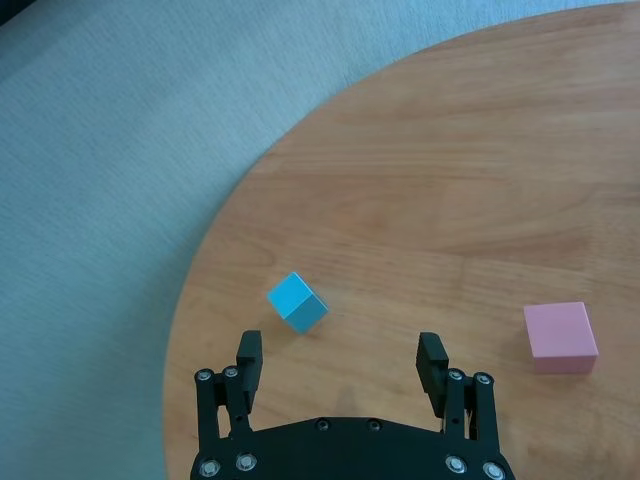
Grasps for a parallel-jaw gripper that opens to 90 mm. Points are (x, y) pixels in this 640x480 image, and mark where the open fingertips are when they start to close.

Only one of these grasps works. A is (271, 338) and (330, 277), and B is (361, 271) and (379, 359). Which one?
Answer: A

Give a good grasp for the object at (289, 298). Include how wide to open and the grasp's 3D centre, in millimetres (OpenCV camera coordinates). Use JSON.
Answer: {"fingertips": [[277, 329], [326, 286]], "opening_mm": 52, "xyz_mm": [-11, 52, 318]}

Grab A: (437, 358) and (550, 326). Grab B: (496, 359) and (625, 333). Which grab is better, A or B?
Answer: B

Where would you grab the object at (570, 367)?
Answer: [[508, 348], [610, 341]]

